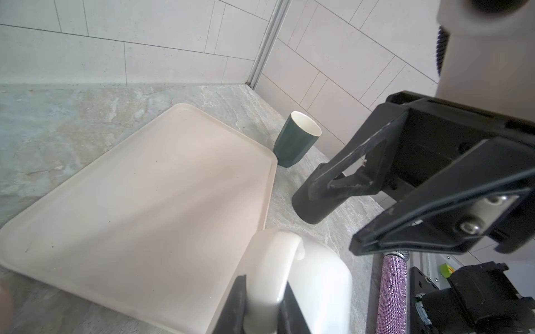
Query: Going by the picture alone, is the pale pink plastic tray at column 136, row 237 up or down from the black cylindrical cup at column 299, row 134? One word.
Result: Down.
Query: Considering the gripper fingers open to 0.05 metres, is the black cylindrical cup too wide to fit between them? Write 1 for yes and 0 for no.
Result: 1
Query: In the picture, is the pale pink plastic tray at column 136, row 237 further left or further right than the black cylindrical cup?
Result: Left.
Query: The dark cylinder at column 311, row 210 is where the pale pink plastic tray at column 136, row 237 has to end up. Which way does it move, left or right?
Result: Right.
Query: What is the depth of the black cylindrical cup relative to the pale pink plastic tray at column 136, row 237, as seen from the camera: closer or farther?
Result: Farther.
